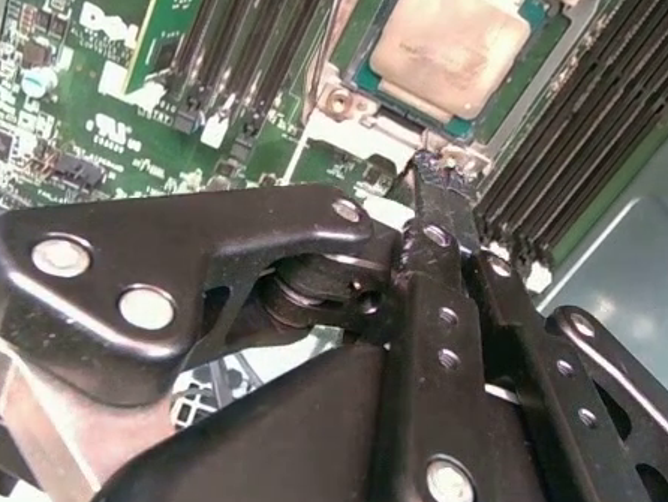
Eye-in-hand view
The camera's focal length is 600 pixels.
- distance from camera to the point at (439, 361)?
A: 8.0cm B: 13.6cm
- A
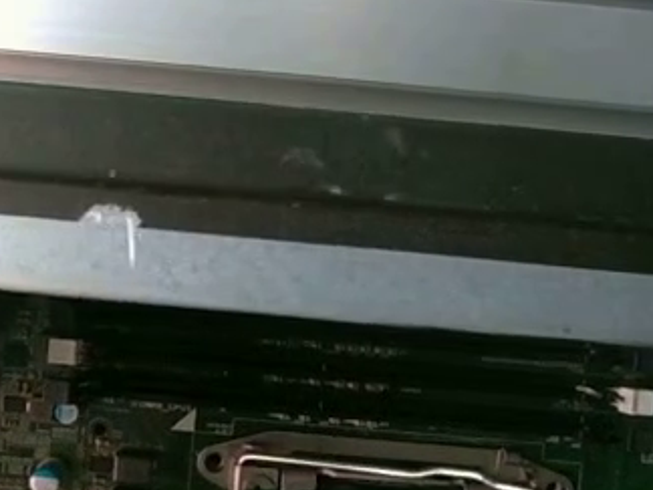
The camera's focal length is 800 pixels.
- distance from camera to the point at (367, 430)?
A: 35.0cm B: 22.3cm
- B
